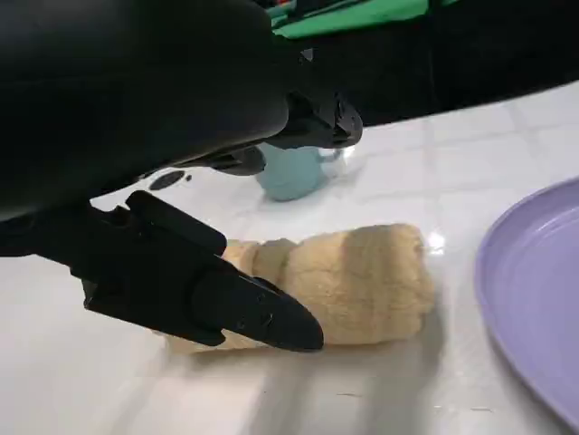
Please tell me the depth of the point at (x=416, y=336) as seen from the camera. In inches, please. No need to be exact. Return JSON.
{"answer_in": 8}
From the point at (x=194, y=333), how far is the point at (x=387, y=198)? In inches, please. No need to be exact. Return JSON.
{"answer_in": 10}
Estimate the distance between the camera and the point at (x=42, y=397). In inches, please. No need to be exact. Return JSON.
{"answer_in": 10}
Any idea how far the point at (x=416, y=336) is from the point at (x=41, y=407)? In inches, please. No need to be exact. Return JSON.
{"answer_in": 10}
Checking: how far is the point at (x=401, y=178) from my camera right now? In inches, please. No need to be exact. Return JSON.
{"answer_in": 14}
Tell me if the point at (x=387, y=198) is beyond 30 inches from the camera. Return JSON.
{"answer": false}
Which has more distance from the camera: the point at (x=194, y=333) or the point at (x=127, y=372)? Return JSON.
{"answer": "point at (x=127, y=372)"}
If you measured straight from the point at (x=127, y=372) to the point at (x=42, y=397) with a ruler, what would you get? In inches, please. No need to be exact. Return JSON.
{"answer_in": 3}
